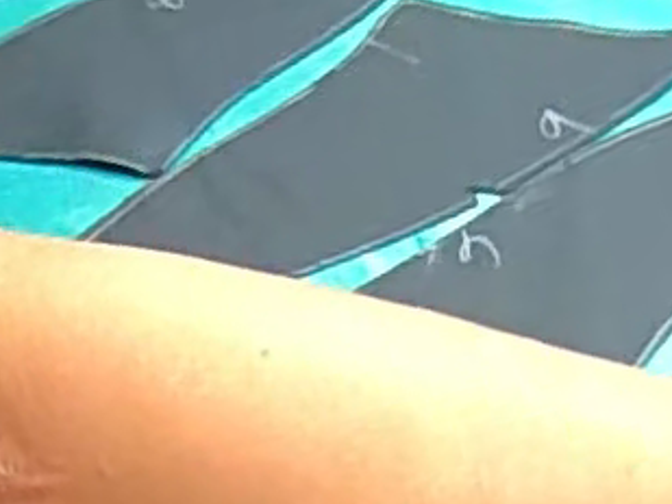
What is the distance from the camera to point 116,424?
0.847ft

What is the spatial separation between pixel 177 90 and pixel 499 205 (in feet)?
0.36

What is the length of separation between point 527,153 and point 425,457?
180 mm

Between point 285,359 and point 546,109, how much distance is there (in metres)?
0.19

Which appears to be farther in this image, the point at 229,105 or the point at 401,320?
the point at 229,105

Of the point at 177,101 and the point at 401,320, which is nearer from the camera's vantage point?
the point at 401,320

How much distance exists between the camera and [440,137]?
1.385 feet

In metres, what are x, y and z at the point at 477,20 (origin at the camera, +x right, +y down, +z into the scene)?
(0.046, -0.075, 0.448)

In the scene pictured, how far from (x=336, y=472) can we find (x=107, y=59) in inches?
8.85

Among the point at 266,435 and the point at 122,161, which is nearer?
the point at 266,435

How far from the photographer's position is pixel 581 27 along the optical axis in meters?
0.45

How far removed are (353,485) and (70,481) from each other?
0.05m

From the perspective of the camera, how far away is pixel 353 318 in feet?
0.91

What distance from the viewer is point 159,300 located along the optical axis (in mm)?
269

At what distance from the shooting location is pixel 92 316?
0.27 m

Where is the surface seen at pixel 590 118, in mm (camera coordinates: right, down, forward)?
(78, -41, 426)

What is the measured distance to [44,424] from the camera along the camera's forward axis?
261 millimetres

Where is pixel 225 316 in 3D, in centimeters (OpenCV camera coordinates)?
(-2.2, 1.3, 26.8)

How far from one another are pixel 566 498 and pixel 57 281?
10.6 centimetres

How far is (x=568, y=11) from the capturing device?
0.45m

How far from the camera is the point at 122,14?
451 millimetres
